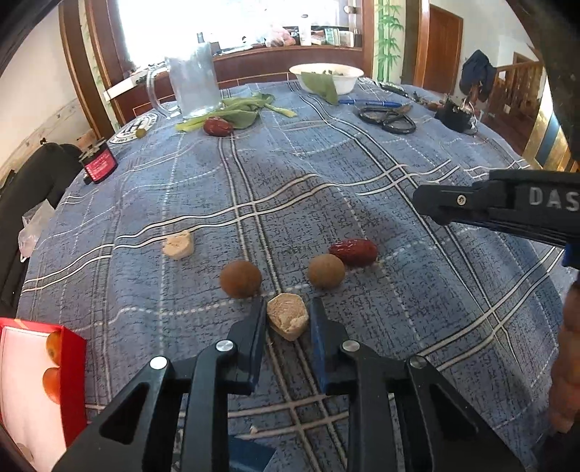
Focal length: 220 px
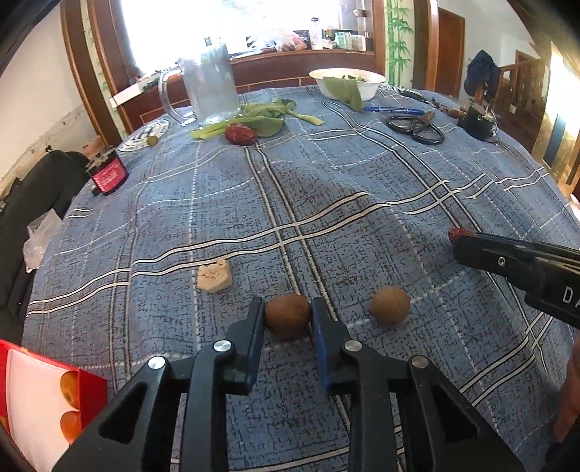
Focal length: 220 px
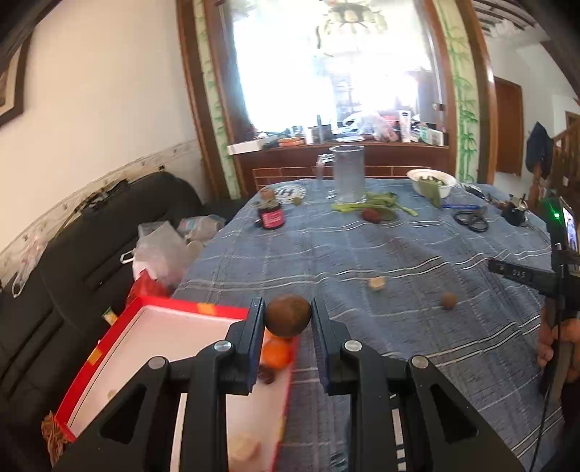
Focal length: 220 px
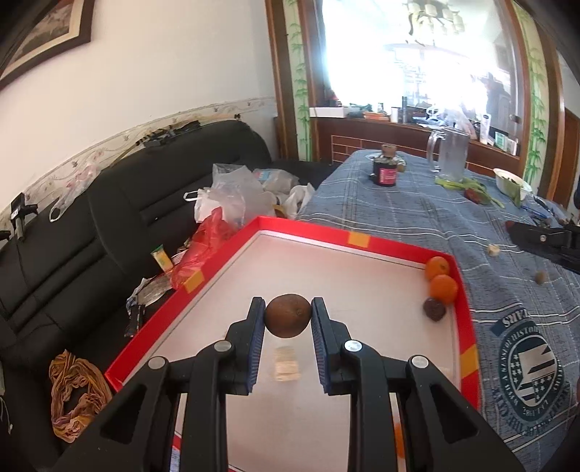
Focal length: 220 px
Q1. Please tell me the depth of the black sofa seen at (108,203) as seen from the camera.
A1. approx. 642 millimetres

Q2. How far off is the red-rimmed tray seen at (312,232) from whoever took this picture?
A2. approx. 279 millimetres

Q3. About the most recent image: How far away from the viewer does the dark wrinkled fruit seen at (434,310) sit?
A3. approx. 173 millimetres

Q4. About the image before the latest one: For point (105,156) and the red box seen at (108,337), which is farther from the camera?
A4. point (105,156)

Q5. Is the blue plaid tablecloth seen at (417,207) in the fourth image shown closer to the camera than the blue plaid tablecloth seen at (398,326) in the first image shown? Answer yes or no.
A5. no

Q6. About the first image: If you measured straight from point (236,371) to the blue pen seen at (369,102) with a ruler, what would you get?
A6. approx. 434 millimetres

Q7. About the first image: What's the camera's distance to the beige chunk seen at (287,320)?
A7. approx. 114 millimetres

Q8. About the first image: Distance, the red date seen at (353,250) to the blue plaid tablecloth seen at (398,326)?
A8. approx. 56 millimetres

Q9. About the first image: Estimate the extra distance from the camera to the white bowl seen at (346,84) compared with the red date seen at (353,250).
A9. approx. 195 millimetres

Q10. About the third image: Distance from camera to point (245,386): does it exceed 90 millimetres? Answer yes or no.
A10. no

